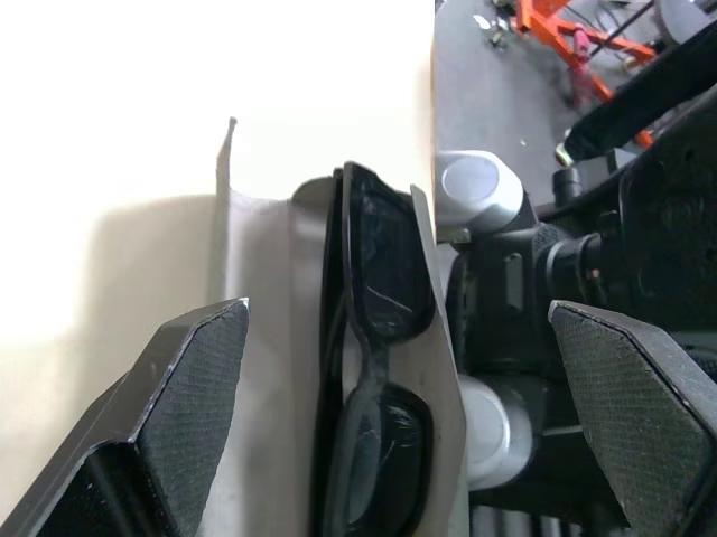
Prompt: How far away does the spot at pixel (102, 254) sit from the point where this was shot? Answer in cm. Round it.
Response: 14 cm.

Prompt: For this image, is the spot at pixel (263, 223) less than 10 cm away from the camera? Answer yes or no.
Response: No.

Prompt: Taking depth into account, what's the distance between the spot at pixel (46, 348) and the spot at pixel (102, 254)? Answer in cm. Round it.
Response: 3 cm.

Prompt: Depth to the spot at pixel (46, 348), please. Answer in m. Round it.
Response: 0.13 m.

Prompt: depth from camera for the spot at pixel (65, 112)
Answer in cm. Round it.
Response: 15 cm.

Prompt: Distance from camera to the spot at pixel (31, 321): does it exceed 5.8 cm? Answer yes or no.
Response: Yes.

